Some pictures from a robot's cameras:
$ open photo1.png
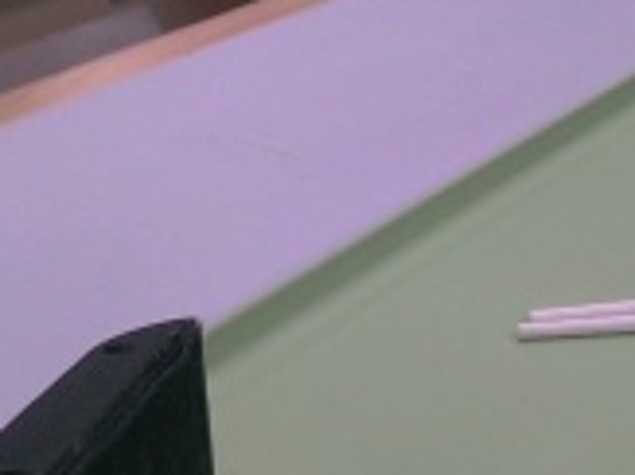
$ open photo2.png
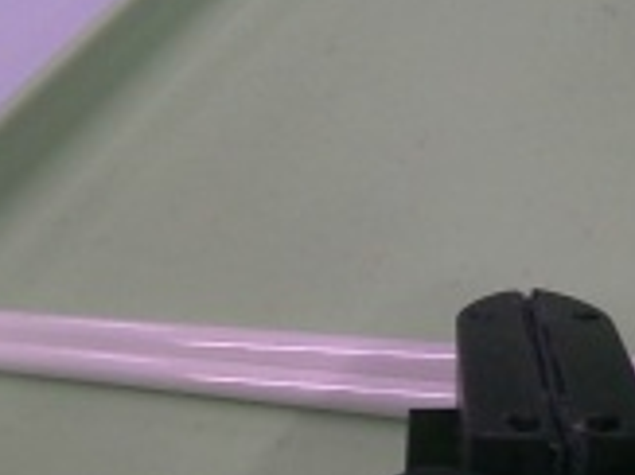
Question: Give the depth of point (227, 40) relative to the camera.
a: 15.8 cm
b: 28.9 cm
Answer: a: 15.8 cm

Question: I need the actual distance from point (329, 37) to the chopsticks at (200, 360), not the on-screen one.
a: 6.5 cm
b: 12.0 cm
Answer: a: 6.5 cm

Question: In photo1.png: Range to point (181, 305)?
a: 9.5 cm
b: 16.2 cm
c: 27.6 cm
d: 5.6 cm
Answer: c: 27.6 cm

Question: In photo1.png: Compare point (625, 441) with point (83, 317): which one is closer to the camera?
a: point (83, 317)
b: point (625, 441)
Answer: b: point (625, 441)

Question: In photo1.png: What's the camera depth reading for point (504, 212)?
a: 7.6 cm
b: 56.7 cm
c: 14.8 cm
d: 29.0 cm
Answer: d: 29.0 cm

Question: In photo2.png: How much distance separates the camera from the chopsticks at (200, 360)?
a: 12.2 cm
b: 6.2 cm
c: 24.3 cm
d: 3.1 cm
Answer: a: 12.2 cm

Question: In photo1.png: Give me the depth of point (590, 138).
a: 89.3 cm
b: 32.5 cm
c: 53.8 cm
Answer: b: 32.5 cm

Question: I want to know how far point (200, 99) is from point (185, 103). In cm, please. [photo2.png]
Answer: 0.3 cm

